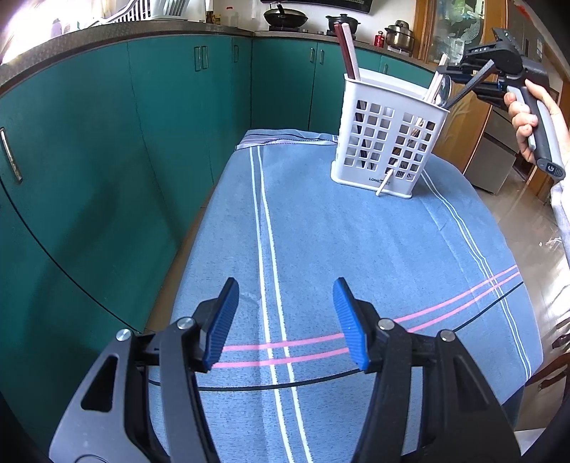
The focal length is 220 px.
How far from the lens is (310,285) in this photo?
20.2 cm

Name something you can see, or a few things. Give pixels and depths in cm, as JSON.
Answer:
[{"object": "blue striped cloth", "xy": [321, 232], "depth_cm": 25.1}, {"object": "spoon", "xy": [444, 93], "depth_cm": 19.2}, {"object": "white holder", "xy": [387, 135], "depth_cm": 24.8}]

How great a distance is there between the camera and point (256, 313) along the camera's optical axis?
0.179m

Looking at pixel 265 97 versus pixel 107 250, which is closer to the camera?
pixel 107 250

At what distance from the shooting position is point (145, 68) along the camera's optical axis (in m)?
0.355

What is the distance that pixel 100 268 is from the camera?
0.351 meters

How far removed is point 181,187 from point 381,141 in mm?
672

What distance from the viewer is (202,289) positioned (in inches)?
7.49

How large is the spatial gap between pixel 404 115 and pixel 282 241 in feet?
0.715

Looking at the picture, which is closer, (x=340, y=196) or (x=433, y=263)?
(x=433, y=263)

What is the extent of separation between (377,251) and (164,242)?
648 mm

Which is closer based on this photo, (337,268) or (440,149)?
(337,268)

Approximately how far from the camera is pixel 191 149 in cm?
72.3

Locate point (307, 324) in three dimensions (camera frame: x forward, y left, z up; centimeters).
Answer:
(17.5, -1.9, -8.5)

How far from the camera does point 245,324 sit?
171mm

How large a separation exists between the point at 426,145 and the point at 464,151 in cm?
103.4

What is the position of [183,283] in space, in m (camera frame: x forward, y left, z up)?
(0.194, 0.101, -0.057)

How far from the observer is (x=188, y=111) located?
63.2 cm
